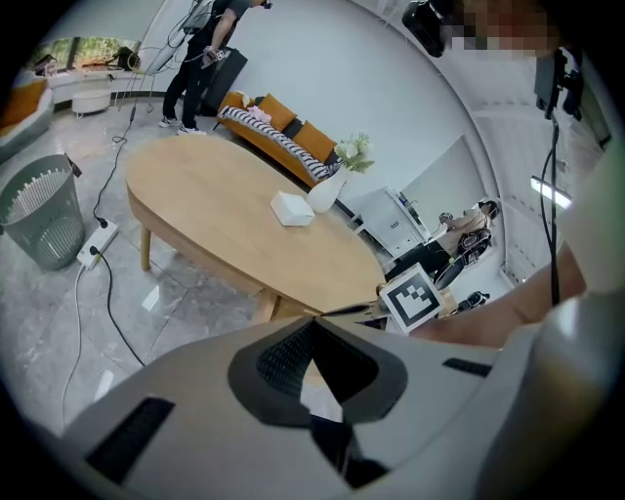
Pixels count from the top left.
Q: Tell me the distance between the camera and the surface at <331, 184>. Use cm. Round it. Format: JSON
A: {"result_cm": 52}
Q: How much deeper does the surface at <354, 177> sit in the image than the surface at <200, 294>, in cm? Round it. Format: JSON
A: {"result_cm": 163}
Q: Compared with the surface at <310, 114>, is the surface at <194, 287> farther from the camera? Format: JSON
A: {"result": false}
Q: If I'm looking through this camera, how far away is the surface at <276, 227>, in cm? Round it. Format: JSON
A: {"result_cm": 38}
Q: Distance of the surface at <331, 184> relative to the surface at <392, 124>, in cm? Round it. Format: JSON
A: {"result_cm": 213}
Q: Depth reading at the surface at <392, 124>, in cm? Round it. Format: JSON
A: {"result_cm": 159}
